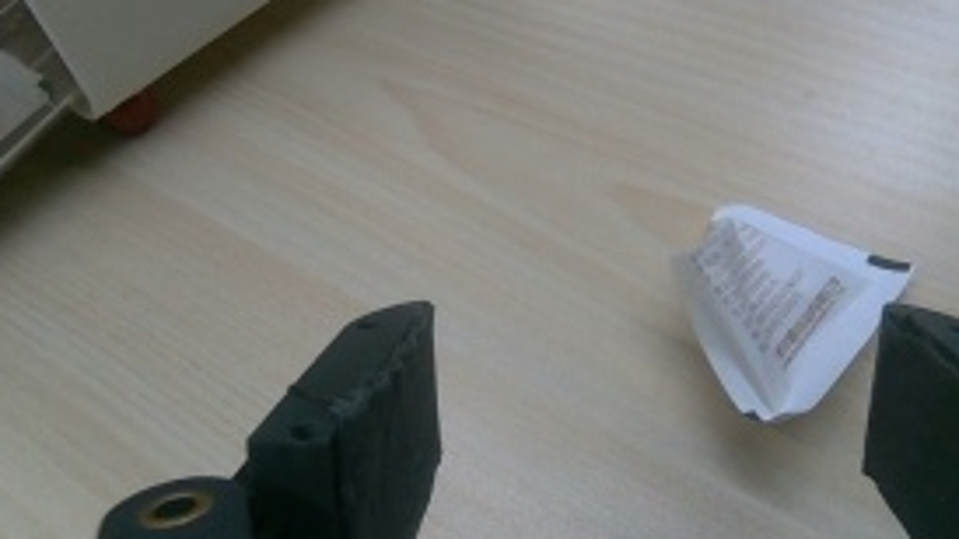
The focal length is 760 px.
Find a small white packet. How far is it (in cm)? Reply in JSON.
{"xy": [789, 292], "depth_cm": 16.6}
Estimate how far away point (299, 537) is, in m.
0.07
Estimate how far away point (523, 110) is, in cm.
22.5
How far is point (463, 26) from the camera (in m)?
0.25
